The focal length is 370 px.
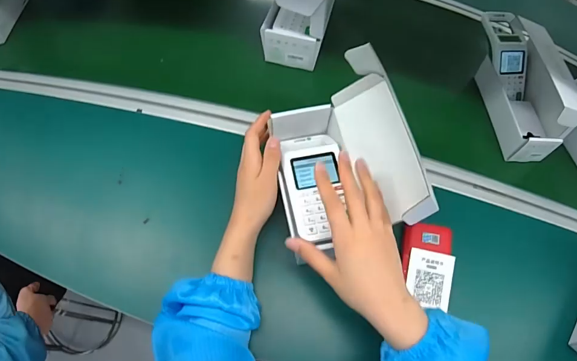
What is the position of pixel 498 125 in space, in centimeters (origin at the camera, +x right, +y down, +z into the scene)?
(35.9, -10.0, 56.0)

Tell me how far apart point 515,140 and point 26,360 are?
2.783 feet

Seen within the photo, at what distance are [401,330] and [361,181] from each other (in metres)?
0.15

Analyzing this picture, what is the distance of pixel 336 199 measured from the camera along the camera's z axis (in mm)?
361

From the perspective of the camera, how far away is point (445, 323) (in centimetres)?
33.4

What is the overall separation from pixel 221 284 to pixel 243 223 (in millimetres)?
75

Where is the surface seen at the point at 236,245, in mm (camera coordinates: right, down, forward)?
(-59, 74, 418)

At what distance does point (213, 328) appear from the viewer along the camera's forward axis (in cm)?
37.7

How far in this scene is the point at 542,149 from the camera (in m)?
0.51

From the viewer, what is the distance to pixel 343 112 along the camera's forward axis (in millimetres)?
469

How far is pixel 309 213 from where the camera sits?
1.398 ft

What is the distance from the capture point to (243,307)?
380 mm

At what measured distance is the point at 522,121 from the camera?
51.9cm

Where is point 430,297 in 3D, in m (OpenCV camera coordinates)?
(0.184, 0.148, 0.440)

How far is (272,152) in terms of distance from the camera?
0.45 metres
